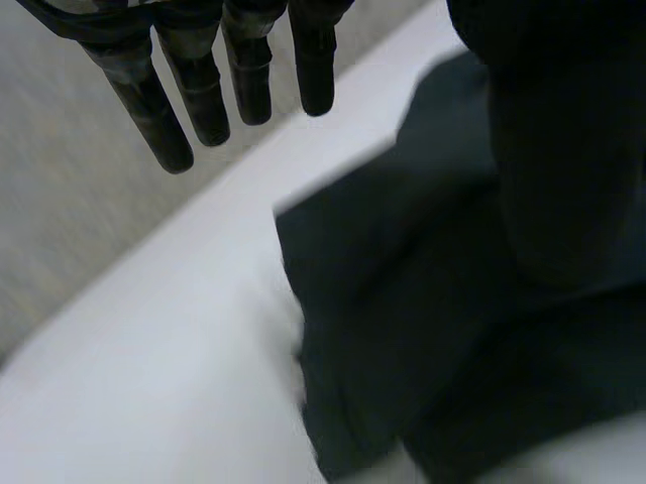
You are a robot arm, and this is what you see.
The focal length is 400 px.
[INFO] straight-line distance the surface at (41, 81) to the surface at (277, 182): 12.2 inches
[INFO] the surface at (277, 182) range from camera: 20.1 inches
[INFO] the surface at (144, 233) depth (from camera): 23.4 inches
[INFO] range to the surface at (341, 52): 25.4 inches
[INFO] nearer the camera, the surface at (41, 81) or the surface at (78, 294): the surface at (41, 81)
